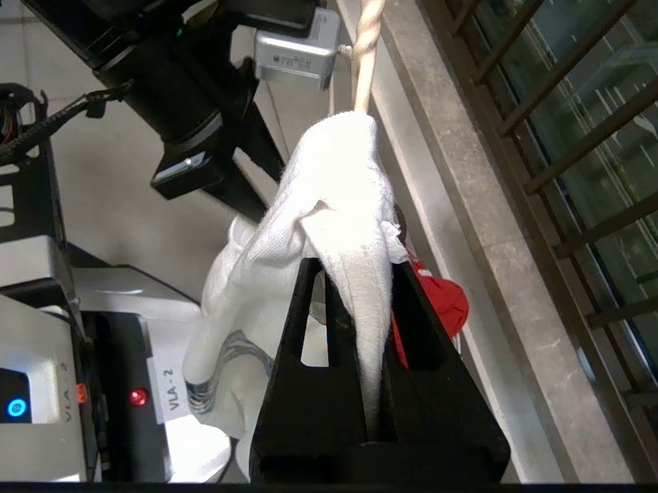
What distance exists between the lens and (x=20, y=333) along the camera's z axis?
0.382 metres

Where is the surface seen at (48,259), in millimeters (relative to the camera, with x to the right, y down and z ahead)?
(-327, 15, 501)

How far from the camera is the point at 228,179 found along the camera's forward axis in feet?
0.931

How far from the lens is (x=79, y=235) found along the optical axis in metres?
0.996

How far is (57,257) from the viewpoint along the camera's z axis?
51.1 cm

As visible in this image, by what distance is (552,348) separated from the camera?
0.791 meters

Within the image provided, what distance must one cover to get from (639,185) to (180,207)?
91.4 centimetres

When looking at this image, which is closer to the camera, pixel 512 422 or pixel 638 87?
pixel 638 87

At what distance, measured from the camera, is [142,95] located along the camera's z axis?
25.6 centimetres

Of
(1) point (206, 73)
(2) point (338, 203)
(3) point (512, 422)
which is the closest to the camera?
(2) point (338, 203)

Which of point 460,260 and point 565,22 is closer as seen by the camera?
point 565,22

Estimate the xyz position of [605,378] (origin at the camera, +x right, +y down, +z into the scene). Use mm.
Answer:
(453, 217, 740)

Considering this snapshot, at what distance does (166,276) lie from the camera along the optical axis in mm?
995

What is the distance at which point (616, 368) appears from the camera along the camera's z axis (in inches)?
29.14

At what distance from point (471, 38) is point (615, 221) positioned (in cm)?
49.8

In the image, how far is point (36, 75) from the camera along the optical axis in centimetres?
113.1

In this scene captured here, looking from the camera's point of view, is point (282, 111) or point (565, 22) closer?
point (565, 22)

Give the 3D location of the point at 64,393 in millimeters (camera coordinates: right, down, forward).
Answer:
(-275, 153, 448)

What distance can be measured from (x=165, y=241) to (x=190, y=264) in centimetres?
8.2

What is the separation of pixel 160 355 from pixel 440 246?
0.650 metres

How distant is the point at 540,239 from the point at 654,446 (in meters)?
0.364

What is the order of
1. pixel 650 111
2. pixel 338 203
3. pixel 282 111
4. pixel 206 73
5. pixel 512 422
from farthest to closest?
pixel 282 111, pixel 512 422, pixel 650 111, pixel 206 73, pixel 338 203

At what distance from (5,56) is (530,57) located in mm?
1273
